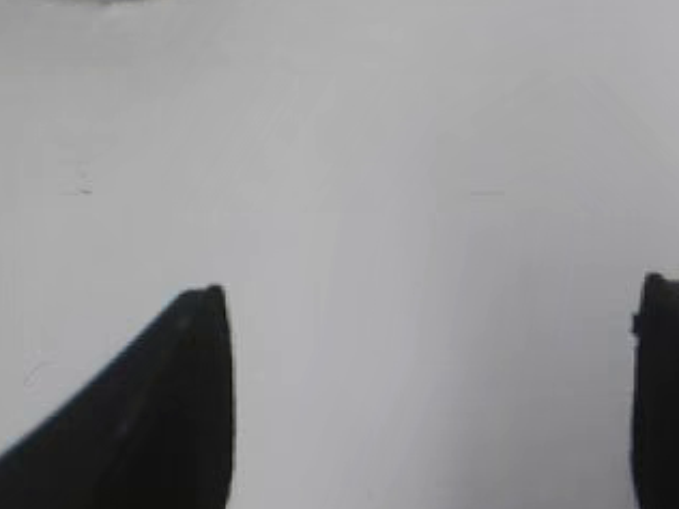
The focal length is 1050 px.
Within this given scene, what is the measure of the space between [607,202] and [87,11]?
0.24 meters

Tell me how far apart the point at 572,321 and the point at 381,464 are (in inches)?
3.23

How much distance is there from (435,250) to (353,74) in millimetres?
90

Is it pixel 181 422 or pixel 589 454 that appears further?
pixel 589 454

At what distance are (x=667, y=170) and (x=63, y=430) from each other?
1.106 feet

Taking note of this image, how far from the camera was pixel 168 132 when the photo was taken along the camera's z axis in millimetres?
429

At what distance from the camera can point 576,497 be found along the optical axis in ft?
1.12

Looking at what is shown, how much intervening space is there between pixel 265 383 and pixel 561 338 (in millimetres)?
103

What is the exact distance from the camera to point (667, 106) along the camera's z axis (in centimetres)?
40.5

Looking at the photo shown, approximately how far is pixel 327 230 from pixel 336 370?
55 mm

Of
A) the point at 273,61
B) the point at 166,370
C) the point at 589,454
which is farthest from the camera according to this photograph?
the point at 273,61

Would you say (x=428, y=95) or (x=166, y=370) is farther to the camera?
(x=428, y=95)

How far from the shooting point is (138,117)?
435 mm

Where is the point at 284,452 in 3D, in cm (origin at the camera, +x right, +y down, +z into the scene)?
(-1.7, 6.4, 36.0)

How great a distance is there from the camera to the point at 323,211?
402 mm

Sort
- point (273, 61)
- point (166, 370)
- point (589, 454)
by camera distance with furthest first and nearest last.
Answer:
point (273, 61)
point (589, 454)
point (166, 370)

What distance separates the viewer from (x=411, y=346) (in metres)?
0.37

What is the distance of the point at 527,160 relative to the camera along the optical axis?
1.317 feet

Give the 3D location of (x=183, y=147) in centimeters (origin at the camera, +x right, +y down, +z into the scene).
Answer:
(-6.2, -4.3, 42.5)

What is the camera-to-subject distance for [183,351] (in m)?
0.10

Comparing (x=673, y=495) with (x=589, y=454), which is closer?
(x=673, y=495)

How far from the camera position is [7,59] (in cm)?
45.8

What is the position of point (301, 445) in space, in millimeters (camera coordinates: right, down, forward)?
(-12, 63, 361)
